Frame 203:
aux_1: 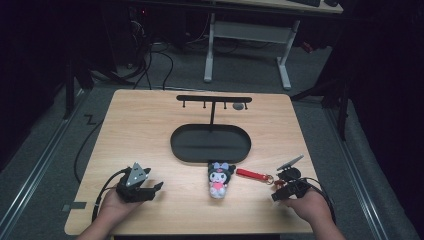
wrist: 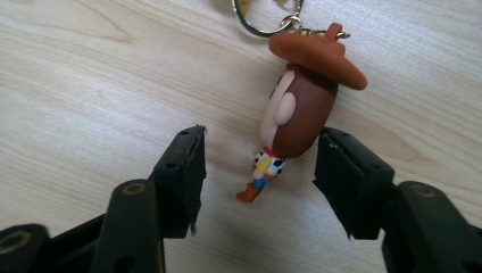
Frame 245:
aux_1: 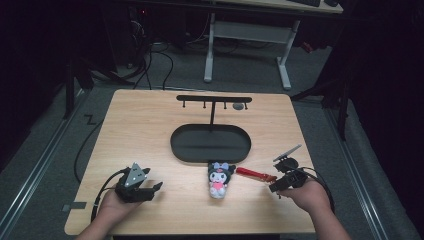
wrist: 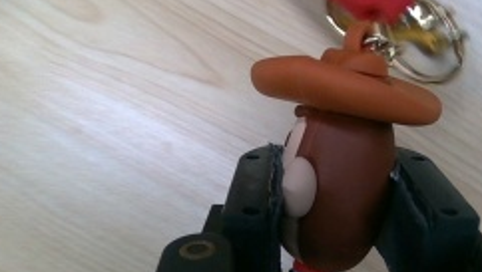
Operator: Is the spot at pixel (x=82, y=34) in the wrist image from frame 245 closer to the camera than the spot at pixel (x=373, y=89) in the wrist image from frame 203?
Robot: no
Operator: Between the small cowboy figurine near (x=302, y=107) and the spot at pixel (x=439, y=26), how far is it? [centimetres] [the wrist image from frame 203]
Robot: 7.5 cm
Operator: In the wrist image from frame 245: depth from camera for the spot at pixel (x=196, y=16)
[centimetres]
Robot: 15.1 cm
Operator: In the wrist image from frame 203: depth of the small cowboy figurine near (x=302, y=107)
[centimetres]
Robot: 8.5 cm
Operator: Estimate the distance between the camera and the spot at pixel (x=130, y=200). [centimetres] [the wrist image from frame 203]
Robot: 6.0 cm
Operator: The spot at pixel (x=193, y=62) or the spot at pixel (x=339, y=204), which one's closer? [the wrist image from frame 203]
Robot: the spot at pixel (x=339, y=204)
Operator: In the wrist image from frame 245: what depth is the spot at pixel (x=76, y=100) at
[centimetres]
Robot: 16.4 cm
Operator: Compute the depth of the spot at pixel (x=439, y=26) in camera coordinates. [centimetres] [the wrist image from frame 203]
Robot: 10.3 cm
